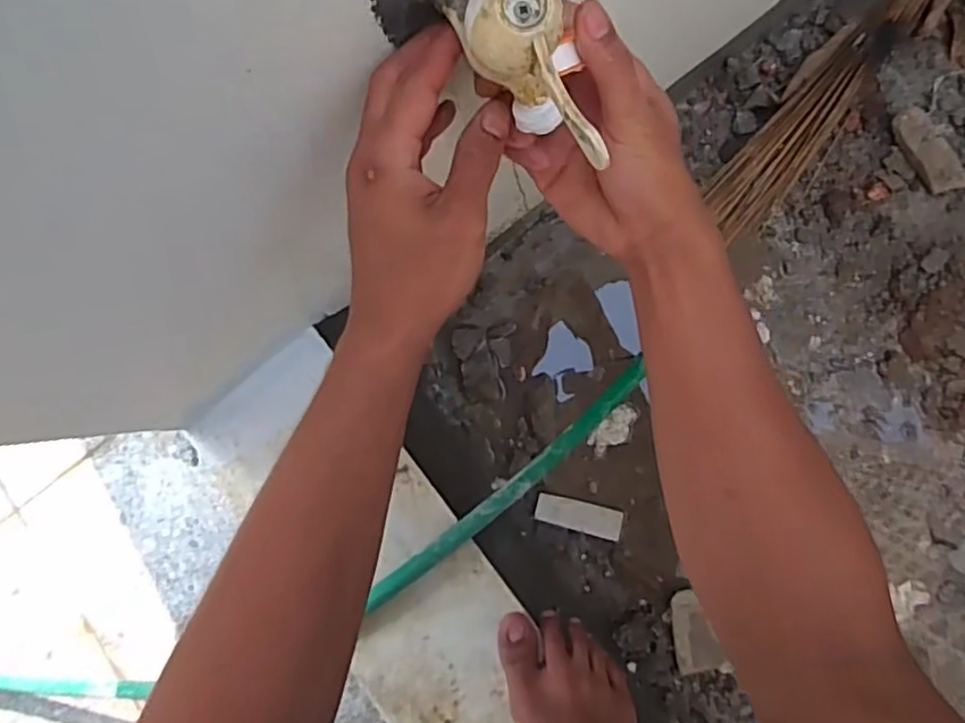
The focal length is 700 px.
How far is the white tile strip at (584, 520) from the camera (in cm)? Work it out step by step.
Edges: (535, 504), (622, 527)
Physical size ≈ 10.7 cm
Size in the image = √((622 − 535)² + (527 − 504)²) = 90 px
Distance from the camera = focal length × physical size ÷ size in the image = 700 × 10.7 ÷ 90 = 83.2 cm
